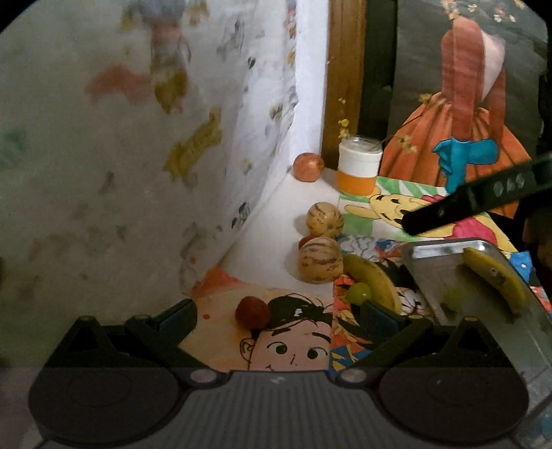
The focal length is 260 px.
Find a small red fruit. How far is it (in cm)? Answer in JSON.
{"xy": [252, 311], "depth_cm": 21.8}
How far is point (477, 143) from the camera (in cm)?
58.6
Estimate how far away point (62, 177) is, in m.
0.068
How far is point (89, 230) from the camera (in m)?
0.088
